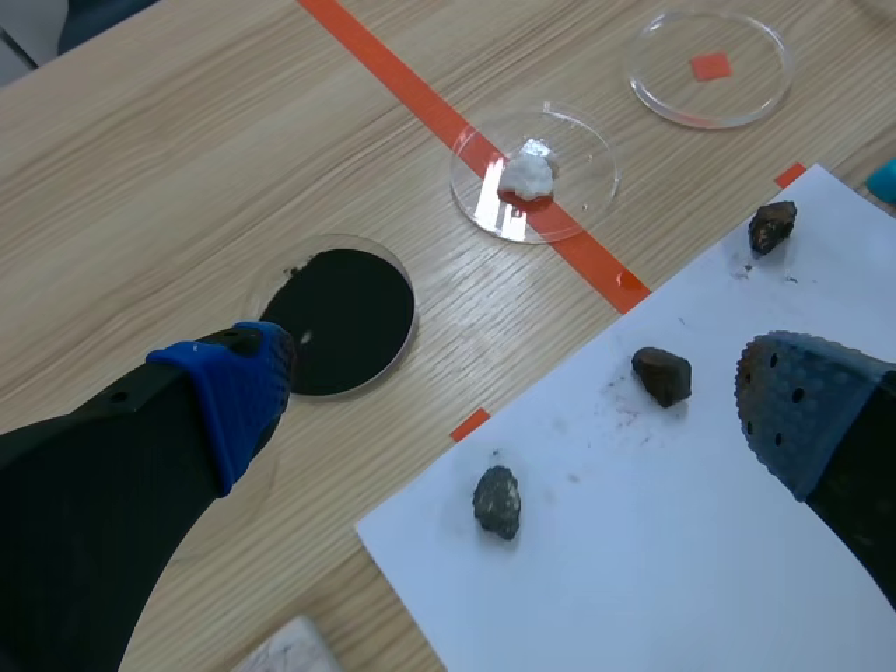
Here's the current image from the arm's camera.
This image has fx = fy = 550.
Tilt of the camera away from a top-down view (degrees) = 24
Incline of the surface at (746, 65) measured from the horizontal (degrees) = 1
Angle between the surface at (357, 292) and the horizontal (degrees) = 3
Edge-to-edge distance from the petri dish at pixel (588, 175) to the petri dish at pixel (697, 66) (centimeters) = 3.3
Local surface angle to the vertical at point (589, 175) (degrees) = 89
